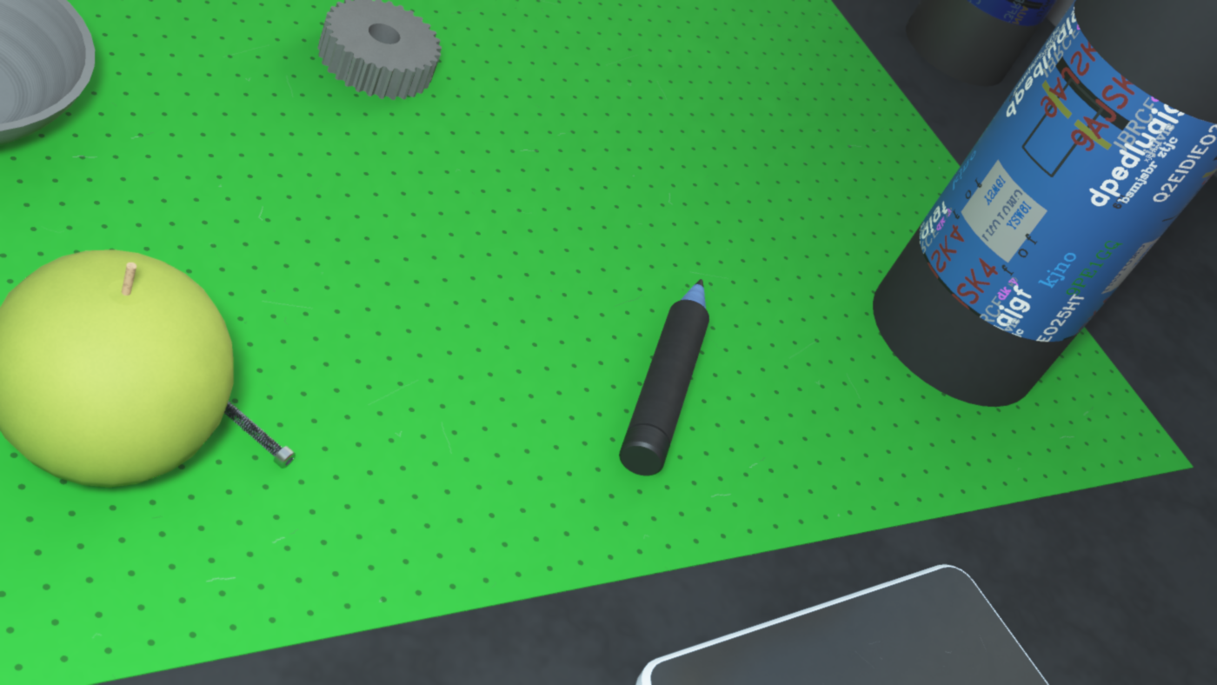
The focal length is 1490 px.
quick q: the spot at (1135, 30) under 80 centimetres from the cam? Answer yes or no.
yes
the gear at pixel (379, 48) vs the bolt at pixel (261, 436), which is further away
the gear
does the camera sit more than 80 centimetres from the marker at pixel (666, 385)
Answer yes or no.
no
Tell me how far into the scene the spot at (1094, 68) sits, measured from the camera. Give it in cm. No need to be exact.
Maybe 51 centimetres.
At what distance from the camera does the spot at (150, 421) appear (cm)? No need to be exact.
It's about 39 centimetres away.
Kindly provide the distance between the spot at (1135, 30) and the bolt at pixel (261, 436). Give it in cm. No need to be exact.
They're about 31 centimetres apart.
is the spot at (1103, 328) behind the spot at (936, 278) depth-wise
Answer yes or no.
yes
